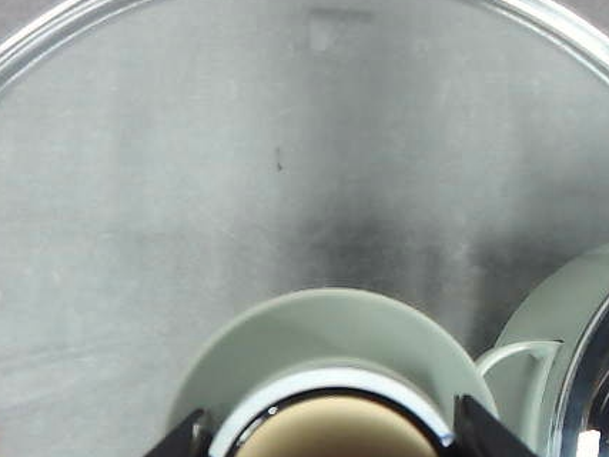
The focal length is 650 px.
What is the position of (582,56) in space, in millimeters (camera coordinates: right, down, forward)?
(75, -46, 174)

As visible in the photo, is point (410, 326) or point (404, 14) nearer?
point (410, 326)

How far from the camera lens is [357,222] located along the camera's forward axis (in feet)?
1.37

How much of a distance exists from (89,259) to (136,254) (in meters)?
0.03

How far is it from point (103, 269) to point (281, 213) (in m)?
0.12

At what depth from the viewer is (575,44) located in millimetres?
173

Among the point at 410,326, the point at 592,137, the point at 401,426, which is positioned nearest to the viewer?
the point at 401,426

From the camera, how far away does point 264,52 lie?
44.4 centimetres

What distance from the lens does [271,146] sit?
0.43 m

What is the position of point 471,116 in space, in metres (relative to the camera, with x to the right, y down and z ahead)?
(0.112, -0.075, 0.432)

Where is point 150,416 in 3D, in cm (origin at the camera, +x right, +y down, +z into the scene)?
(-9.3, 11.4, 39.4)

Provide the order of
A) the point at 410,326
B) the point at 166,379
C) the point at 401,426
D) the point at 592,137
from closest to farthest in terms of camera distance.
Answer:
the point at 401,426 < the point at 410,326 < the point at 166,379 < the point at 592,137

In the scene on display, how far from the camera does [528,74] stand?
17.18 inches

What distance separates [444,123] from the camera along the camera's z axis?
431 millimetres

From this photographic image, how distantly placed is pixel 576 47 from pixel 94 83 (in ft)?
1.12

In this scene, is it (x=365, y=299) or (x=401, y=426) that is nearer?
(x=401, y=426)

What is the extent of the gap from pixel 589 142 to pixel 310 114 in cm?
18.7

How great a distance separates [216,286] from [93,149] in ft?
0.39

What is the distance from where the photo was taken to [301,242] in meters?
0.42

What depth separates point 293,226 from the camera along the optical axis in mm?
418

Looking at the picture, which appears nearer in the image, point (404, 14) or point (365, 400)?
point (365, 400)

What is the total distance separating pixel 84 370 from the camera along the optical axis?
0.40 meters

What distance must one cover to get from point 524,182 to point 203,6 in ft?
0.80
